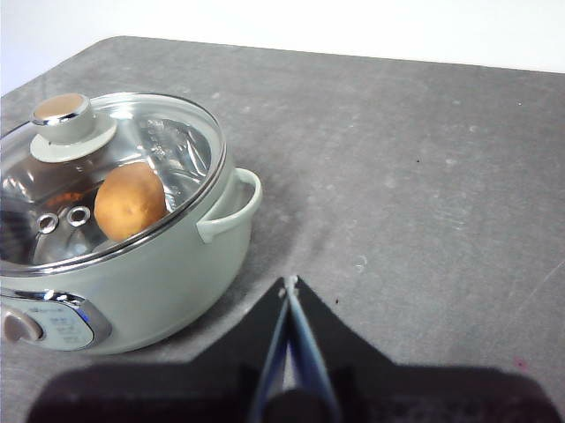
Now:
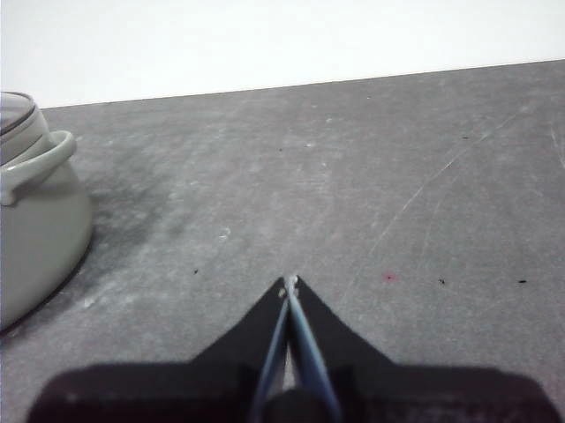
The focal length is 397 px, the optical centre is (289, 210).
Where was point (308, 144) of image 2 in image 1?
[448, 161]
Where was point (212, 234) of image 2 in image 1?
[350, 261]
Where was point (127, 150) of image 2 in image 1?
[263, 124]
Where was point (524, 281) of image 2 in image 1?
out of view
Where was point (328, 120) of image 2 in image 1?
[472, 128]
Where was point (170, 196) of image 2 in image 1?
[309, 199]
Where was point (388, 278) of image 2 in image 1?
[519, 364]
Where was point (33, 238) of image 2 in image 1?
[219, 263]
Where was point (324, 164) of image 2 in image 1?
[464, 195]
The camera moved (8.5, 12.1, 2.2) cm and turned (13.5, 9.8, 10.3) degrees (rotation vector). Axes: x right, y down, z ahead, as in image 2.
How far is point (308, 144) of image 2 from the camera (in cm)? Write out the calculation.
In image 1: (448, 161)
Lens distortion: small
With the camera's turn undone = (448, 161) rotated by (-13.5, -9.8, -10.3) degrees = (370, 235)
Shift in y = 235 − 144 = 91 px
Pixels from centre = 235 − 210 = 25 px
Depth = (focal length × move down − pixels from centre × move ahead) / shift = (397 × 12.1 − 25 × 2.2) / 91 = (4803.7 − 55) / 91 = 4748.7 / 91 = 52.2 cm
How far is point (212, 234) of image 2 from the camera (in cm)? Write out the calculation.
In image 1: (350, 261)
Lens distortion: small
With the camera's turn undone = (350, 261) rotated by (-13.5, -9.8, -10.3) degrees = (300, 353)
Shift in y = 353 − 234 = 119 px
Pixels from centre = 353 − 210 = 143 px
Depth = (focal length × move down − pixels from centre × move ahead) / shift = (397 × 12.1 − 143 × 2.2) / 119 = (4803.7 − 314.6) / 119 = 4489.1 / 119 = 37.7 cm
